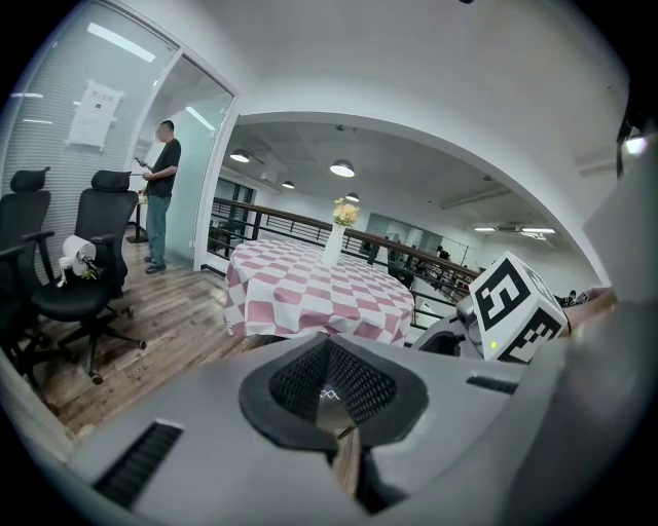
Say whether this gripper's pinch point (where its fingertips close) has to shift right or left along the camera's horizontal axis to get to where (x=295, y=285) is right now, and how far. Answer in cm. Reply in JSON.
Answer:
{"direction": "left", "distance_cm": 11.5}

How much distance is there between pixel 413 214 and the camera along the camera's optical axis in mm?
5006

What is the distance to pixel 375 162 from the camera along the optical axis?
12.479 feet

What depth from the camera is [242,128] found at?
3.12 metres

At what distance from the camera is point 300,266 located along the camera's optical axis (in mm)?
711

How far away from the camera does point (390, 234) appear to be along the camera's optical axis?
5570 millimetres

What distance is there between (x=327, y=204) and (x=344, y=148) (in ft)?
7.77

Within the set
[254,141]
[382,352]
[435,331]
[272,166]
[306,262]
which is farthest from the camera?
[272,166]

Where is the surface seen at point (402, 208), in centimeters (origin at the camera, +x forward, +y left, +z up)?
(504.0, -265.7, 185.6)

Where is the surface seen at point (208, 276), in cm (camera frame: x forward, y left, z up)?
(170.1, 153.4, -21.6)

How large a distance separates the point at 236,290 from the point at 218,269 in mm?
1732

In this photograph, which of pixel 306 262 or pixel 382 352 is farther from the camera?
pixel 306 262

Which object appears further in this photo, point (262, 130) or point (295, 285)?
point (262, 130)

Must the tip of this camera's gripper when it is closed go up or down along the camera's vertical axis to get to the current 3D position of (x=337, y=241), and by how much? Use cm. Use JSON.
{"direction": "up", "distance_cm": 15.3}

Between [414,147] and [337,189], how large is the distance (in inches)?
120.20

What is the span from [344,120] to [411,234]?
511.8 centimetres

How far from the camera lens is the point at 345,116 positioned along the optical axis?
4.129 ft

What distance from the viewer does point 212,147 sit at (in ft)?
4.36

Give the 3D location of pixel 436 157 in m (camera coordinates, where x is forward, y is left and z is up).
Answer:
(2.689, -2.452, 2.317)

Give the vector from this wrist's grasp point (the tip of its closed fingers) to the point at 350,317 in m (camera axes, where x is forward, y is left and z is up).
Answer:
(0.312, -0.056, -0.111)

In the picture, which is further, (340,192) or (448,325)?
(340,192)

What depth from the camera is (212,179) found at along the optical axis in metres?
1.48

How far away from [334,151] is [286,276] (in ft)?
14.71

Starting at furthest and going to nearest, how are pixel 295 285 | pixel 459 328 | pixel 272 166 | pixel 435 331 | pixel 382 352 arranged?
pixel 272 166 > pixel 295 285 > pixel 435 331 > pixel 459 328 > pixel 382 352

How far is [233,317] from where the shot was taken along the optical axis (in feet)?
1.80

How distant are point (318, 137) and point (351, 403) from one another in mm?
4531

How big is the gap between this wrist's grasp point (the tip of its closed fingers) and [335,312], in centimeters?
32.1
